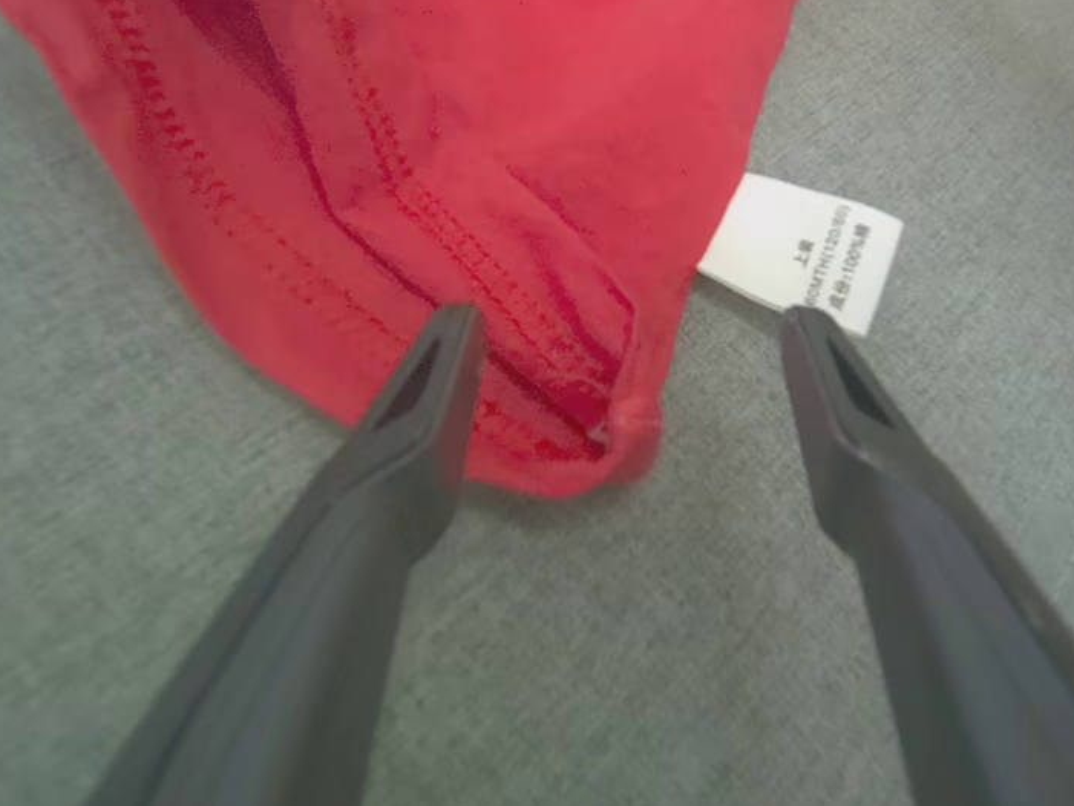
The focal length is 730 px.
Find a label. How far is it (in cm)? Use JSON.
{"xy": [805, 245], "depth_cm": 13.1}
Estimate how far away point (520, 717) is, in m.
0.09
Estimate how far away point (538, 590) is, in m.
0.10
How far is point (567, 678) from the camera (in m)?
0.10
